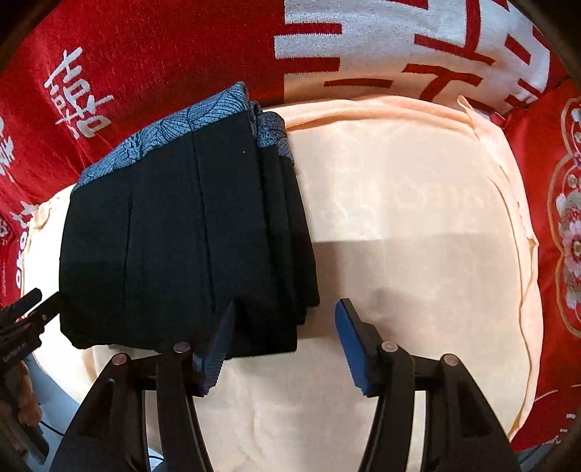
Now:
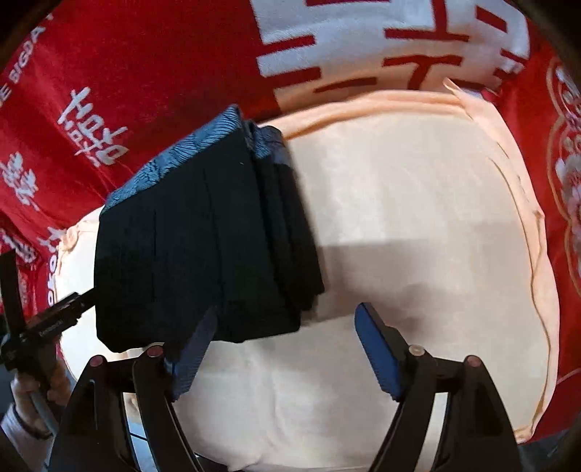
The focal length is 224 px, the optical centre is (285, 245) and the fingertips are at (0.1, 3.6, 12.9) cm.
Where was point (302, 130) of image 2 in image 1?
[306, 123]
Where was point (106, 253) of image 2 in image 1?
[75, 235]
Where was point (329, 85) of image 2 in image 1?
[343, 81]
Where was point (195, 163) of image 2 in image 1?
[186, 143]
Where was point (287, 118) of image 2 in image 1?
[290, 108]
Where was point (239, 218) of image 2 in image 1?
[237, 211]
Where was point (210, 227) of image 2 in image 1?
[201, 218]
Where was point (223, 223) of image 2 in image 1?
[217, 215]
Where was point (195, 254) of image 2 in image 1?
[180, 248]
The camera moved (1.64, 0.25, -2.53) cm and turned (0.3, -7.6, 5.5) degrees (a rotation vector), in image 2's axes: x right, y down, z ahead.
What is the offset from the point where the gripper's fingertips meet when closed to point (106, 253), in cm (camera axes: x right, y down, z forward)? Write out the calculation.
In image 1: (75, 235)
Lens distortion: too large to triangulate
Depth by eye ≈ 19.1 cm
Right of the camera ≈ -20.0 cm
Down from the camera ≈ 0.9 cm
Offset = (right, down, depth) - fingertips = (-20.0, 0.9, 19.1) - (0.1, 3.6, 12.9) = (-20.1, -2.7, 6.2) cm
Between the fingers? no
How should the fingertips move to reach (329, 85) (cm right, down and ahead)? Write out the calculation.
In image 1: (343, 81)
Lens distortion: noticeable, but triangulation still works here
Corrected for the turn = (343, 81) rotated by (-0.3, 7.6, -5.5) degrees = (359, 70)
Shift in x = 359 - 329 = 30 px
Pixels from centre = 359 - 285 = 74 px
Depth = (focal length * move right - pixels from centre * move ahead) / shift = (224 * 1.64 - 74 * (-2.53)) / 30 = (367.36 - (-187.22)) / 30 = 554.58 / 30 = 18.5 cm
Right of the camera ≈ 4.6 cm
Down from the camera ≈ -16.7 cm
Offset = (right, down, depth) - fingertips = (4.6, -16.7, 18.5) - (0.1, 3.6, 12.9) = (4.5, -20.3, 5.6) cm
Between the fingers? no
